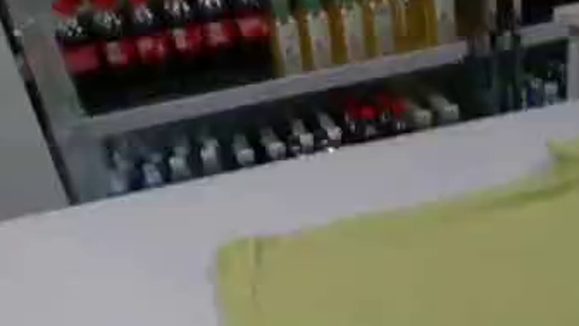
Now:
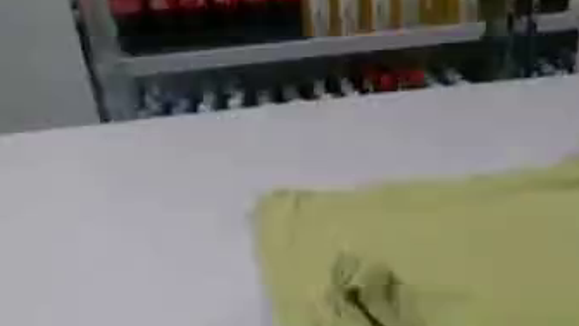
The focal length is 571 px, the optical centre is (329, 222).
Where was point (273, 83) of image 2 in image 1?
[248, 128]
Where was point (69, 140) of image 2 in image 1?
[1, 239]
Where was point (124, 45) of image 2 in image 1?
[84, 104]
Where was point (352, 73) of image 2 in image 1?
[332, 108]
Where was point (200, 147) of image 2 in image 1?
[154, 236]
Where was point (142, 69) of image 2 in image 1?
[104, 129]
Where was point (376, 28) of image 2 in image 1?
[351, 59]
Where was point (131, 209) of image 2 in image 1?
out of view
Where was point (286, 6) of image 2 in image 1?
[253, 46]
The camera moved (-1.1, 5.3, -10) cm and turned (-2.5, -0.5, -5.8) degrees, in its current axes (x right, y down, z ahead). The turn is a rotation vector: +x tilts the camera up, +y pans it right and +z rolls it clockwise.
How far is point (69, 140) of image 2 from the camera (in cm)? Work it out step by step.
Same point in image 1: (1, 239)
Lens distortion: small
Without the rotation = (1, 239) rotated by (2.5, 0.5, 5.8) degrees = (9, 181)
Shift in x = 9 - 69 = -60 px
Pixels from centre = 9 - 329 = -320 px
Depth = (focal length * move right - pixels from centre * move ahead) / shift = (571 * (-1.1) - (-320) * (-10)) / (-60) = (-628.1 - 3200) / (-60) = -3828.1 / (-60) = 63.8 cm
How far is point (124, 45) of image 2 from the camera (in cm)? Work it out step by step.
Same point in image 1: (84, 104)
Lens distortion: small
Without the rotation = (84, 104) rotated by (2.5, 0.5, 5.8) degrees = (102, 54)
Shift in x = 102 - 124 = -22 px
Pixels from centre = 102 - 329 = -227 px
Depth = (focal length * move right - pixels from centre * move ahead) / shift = (571 * (-1.1) - (-227) * (-10)) / (-22) = (-628.1 - 2270) / (-22) = -2898.1 / (-22) = 131.7 cm
